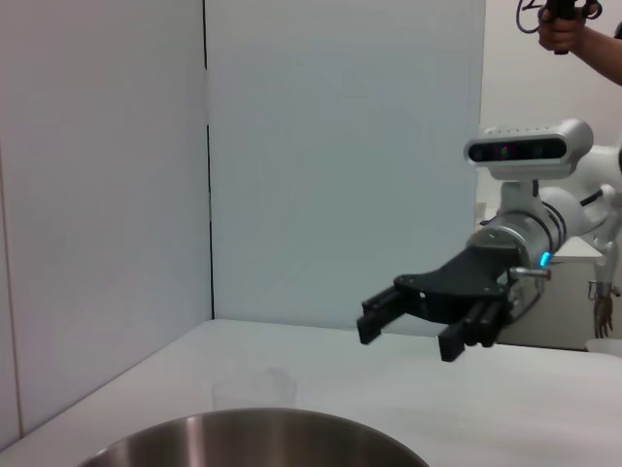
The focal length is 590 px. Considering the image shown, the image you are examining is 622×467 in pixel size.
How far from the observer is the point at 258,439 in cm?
39.5

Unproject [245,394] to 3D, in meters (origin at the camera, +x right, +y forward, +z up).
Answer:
(-0.051, 0.510, -0.136)

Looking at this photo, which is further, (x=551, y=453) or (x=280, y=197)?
(x=280, y=197)

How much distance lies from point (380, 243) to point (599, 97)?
1.88 m

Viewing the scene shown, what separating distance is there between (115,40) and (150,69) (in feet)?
0.25

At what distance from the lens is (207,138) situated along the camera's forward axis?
0.91 meters

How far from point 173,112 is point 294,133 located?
0.18m

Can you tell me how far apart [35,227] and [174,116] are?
290 mm

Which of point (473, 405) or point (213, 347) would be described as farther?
point (213, 347)

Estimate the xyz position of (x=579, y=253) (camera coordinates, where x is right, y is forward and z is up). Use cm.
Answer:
(80.3, 174.3, -5.1)

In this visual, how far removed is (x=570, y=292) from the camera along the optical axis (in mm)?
1759

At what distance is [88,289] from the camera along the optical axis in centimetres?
66.1

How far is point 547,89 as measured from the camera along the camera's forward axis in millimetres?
2360

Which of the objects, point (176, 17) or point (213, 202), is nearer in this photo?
point (176, 17)

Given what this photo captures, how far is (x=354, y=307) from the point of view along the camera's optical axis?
2.921 feet

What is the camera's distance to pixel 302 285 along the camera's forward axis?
90.7 centimetres

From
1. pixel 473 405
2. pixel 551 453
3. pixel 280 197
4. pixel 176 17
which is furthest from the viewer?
pixel 280 197

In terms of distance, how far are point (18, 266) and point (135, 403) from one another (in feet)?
0.64

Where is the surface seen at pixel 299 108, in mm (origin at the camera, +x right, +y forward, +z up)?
(-7, 860, 185)

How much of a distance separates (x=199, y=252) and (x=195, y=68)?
0.27 meters

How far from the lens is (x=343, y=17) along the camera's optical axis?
821 mm

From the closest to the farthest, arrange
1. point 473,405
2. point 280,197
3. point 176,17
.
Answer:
point 473,405 < point 176,17 < point 280,197

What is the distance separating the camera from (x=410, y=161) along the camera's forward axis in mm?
831
